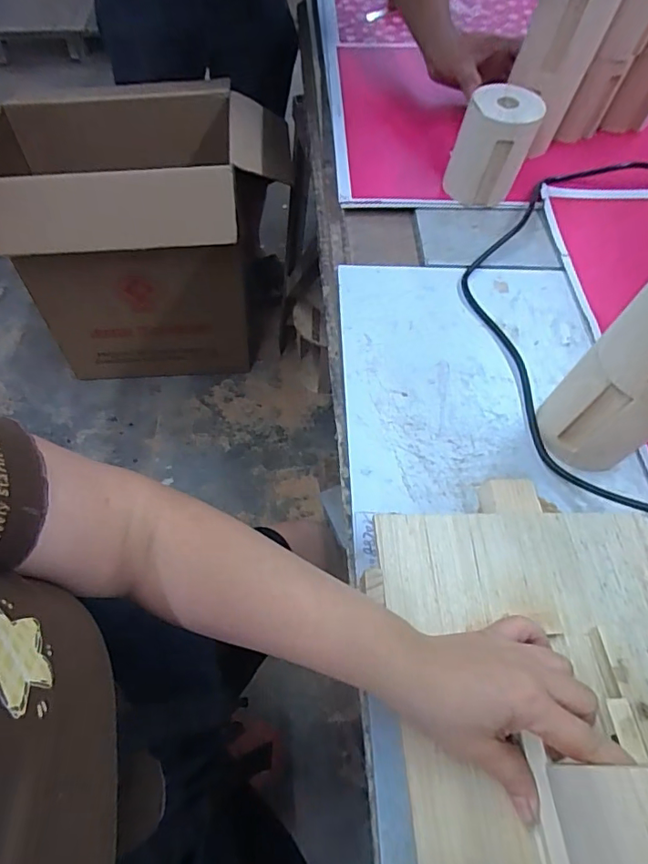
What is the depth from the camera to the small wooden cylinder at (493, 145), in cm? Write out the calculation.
Edge pixels: (516, 85), (468, 206)
Actual span across the line of sight: about 15.4 cm
Span in pixels = sqrt((516 - 468)^2 + (206 - 85)^2) = 130 px
Focal length: about 510 px
Distance = focal length * actual span / span in pixels = 510 * 15.4 / 130 = 60.4 cm
